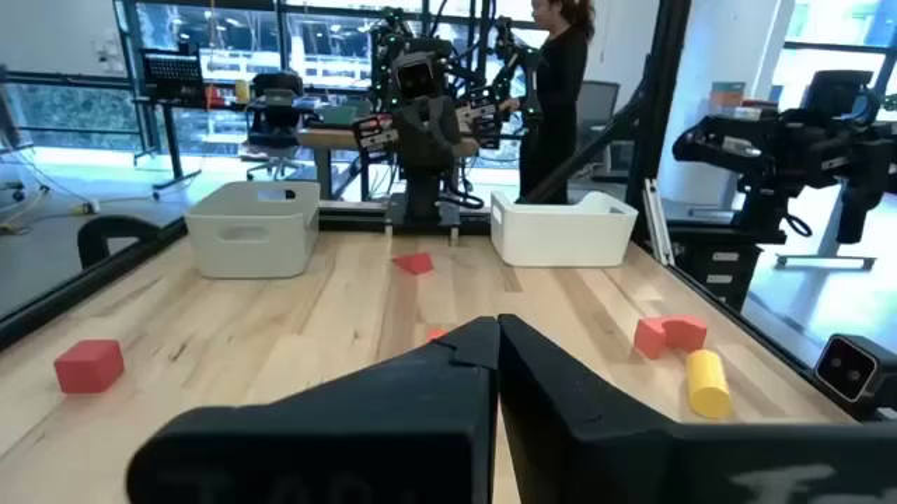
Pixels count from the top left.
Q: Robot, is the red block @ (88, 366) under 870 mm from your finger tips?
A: yes
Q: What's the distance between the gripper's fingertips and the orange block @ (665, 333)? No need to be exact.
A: 387 mm
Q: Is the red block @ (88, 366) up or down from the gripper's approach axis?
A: down
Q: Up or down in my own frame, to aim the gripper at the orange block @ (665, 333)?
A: down
